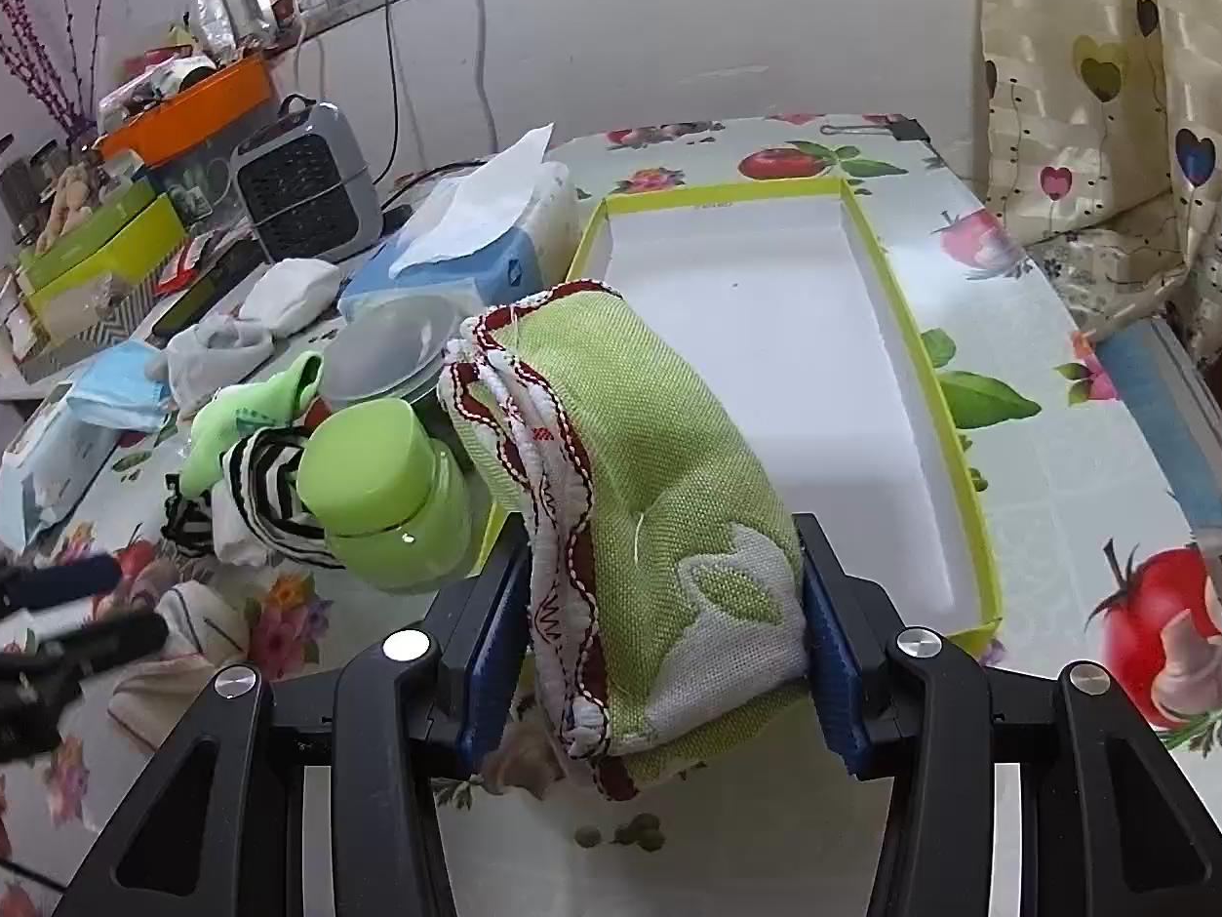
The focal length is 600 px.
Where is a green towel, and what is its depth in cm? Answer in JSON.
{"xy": [667, 623], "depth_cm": 8.9}
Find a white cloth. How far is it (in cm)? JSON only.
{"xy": [294, 293], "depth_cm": 34.0}
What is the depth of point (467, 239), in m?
0.27
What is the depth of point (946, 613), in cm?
16.4
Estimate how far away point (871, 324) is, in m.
0.28
